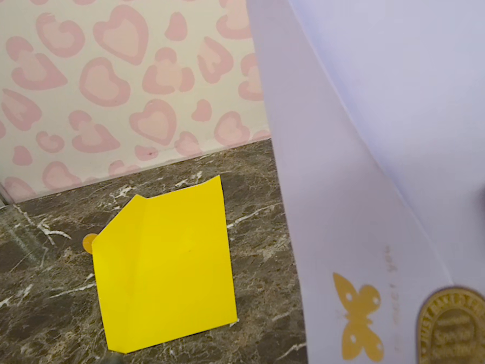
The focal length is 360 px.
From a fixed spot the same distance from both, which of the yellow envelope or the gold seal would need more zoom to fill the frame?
The gold seal
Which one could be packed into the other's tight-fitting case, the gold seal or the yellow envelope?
The gold seal
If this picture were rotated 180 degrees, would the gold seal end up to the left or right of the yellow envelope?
Left
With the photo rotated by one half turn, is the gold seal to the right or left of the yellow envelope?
Left
